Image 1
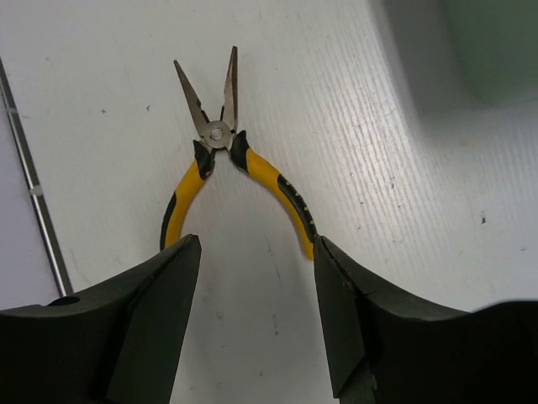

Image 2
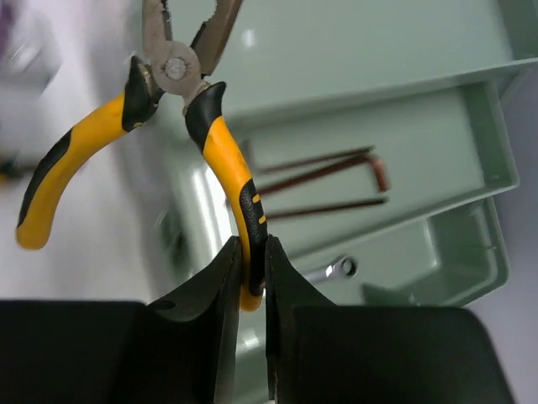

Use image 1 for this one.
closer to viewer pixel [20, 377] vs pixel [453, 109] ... pixel [20, 377]
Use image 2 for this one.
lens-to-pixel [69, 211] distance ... 38 centimetres
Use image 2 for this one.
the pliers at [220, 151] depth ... 12 centimetres
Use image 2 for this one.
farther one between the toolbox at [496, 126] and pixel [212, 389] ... the toolbox at [496, 126]
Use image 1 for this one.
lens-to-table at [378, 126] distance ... 22 centimetres
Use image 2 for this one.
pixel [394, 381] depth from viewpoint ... 3 centimetres
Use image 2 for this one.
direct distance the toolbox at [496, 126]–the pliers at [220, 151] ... 40 centimetres
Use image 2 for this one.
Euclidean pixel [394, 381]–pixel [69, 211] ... 43 centimetres
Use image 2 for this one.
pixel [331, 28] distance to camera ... 28 centimetres
